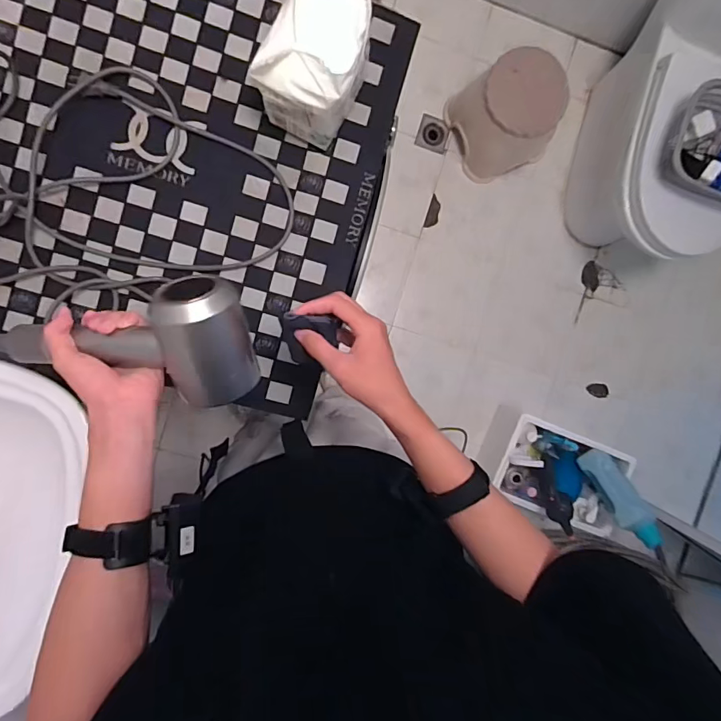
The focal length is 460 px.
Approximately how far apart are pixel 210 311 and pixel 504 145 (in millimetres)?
1492

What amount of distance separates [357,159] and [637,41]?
4.415 ft

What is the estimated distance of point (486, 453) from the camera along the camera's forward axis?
1.622m

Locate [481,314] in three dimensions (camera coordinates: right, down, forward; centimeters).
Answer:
(43.0, -16.4, 162.4)

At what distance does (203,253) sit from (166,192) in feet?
0.308

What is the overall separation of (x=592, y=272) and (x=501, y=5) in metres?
0.946

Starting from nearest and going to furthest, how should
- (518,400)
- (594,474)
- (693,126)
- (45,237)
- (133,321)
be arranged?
(133,321) < (45,237) < (693,126) < (594,474) < (518,400)

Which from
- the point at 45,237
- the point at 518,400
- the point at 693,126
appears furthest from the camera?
the point at 518,400

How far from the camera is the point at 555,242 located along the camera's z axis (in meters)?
1.649

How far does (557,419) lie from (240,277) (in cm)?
141.7

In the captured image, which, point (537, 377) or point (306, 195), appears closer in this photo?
point (306, 195)

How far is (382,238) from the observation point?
1.557 m

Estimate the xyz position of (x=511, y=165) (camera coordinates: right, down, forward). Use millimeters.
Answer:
(519, -672, 1574)

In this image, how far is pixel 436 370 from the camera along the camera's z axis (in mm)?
1643

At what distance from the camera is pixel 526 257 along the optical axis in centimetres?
165.0

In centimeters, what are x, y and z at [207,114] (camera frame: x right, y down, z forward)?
(-20.9, -33.6, 62.6)

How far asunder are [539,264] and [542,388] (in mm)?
451

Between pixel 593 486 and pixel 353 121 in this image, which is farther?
pixel 593 486

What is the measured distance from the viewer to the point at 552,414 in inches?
65.97

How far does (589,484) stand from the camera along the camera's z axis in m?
1.458

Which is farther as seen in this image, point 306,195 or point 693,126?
point 693,126

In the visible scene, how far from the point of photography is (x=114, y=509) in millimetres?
381

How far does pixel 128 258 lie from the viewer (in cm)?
62.7
